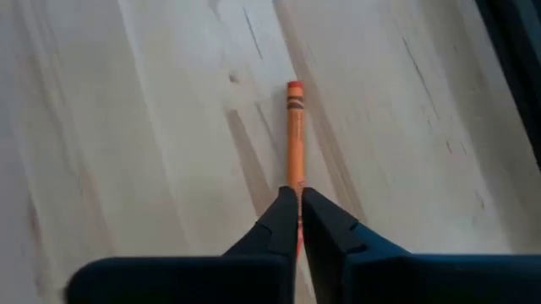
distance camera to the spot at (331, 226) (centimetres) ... 7
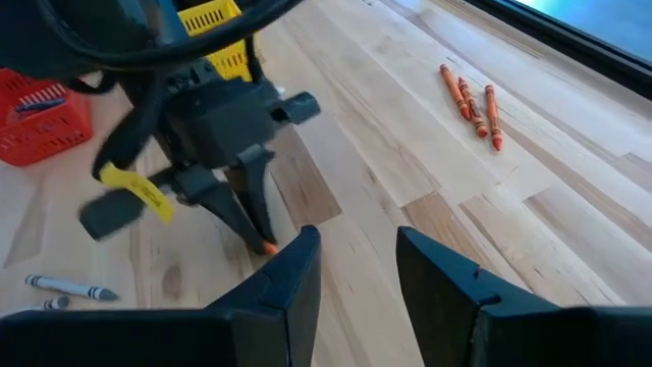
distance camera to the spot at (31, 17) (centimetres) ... 13
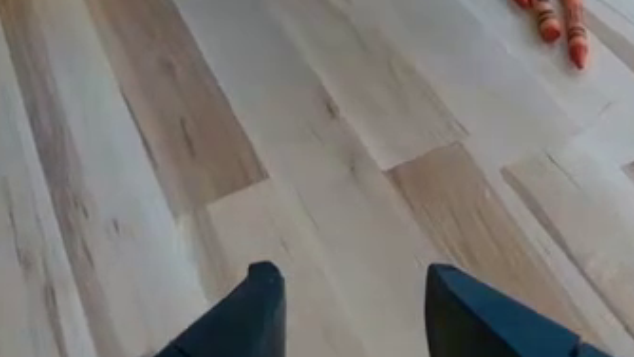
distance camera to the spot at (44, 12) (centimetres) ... 33
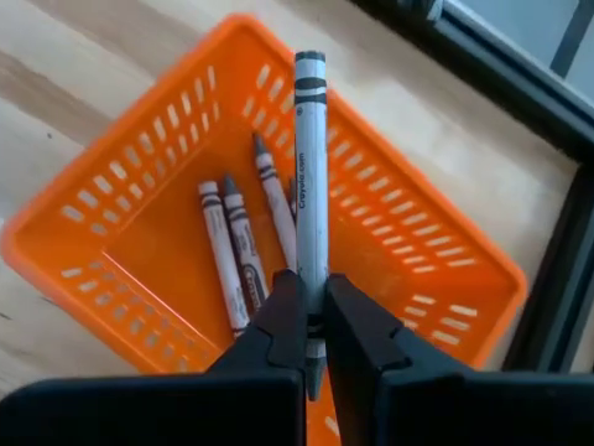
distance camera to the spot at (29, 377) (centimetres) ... 16
